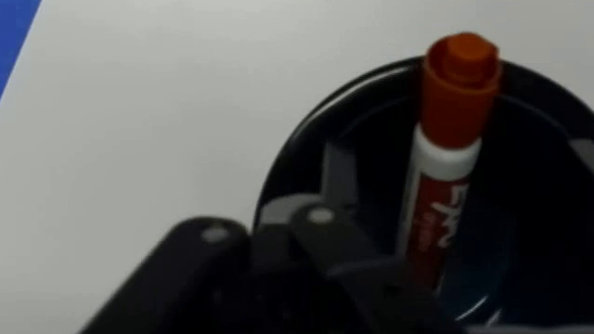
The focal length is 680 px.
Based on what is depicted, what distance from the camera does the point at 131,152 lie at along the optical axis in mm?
259

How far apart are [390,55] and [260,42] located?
0.050 meters

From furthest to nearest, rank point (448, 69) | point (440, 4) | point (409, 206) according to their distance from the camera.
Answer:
1. point (440, 4)
2. point (409, 206)
3. point (448, 69)

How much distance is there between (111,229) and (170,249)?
152mm

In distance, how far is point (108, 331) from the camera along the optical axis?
98 mm

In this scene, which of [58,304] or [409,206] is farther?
[58,304]

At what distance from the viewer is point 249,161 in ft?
0.850

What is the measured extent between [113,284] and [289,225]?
0.155 m

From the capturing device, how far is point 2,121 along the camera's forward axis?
0.850ft

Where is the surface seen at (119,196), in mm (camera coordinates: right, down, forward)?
(-66, 10, 260)

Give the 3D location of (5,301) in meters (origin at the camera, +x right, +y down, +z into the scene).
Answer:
(-0.106, 0.049, 0.261)

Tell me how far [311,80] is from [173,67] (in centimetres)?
5.3

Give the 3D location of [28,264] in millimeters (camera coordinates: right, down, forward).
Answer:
(-98, 35, 261)

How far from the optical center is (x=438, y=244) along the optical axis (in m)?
0.194

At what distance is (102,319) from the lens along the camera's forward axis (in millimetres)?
100

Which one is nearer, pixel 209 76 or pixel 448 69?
pixel 448 69

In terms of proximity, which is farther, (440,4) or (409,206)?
(440,4)

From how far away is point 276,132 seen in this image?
0.259 m

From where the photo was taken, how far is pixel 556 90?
0.553ft

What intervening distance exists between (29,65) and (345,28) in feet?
0.393

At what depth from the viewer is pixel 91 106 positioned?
0.849ft

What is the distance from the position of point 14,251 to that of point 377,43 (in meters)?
0.156

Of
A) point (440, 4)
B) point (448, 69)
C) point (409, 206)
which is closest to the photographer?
point (448, 69)
